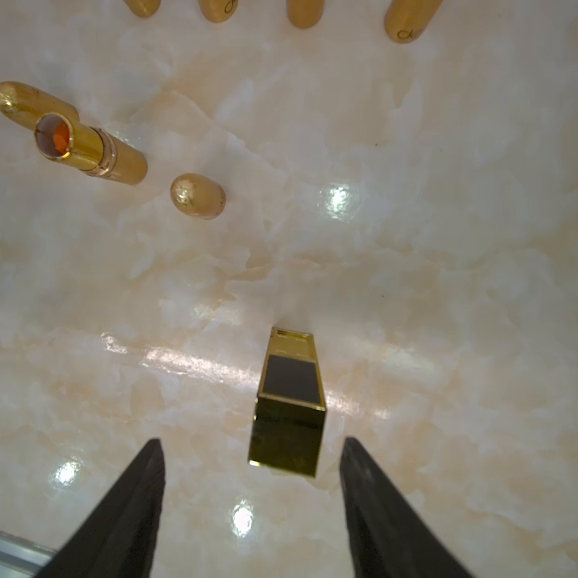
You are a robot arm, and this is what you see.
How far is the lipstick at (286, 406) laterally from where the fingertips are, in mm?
Best guess: 10 mm to the right.
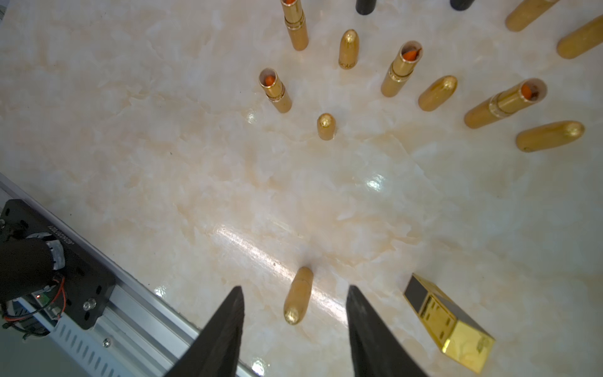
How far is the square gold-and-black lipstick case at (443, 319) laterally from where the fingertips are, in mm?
Best guess: 102 mm to the right.
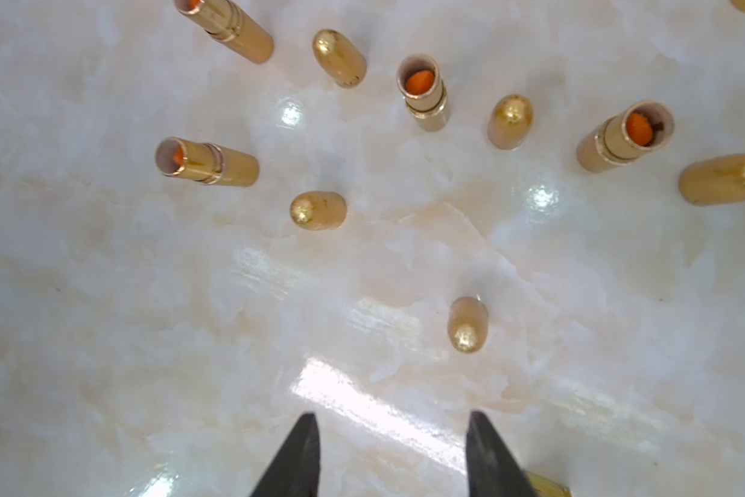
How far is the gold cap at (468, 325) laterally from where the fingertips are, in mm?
Best guess: 31 mm to the right.
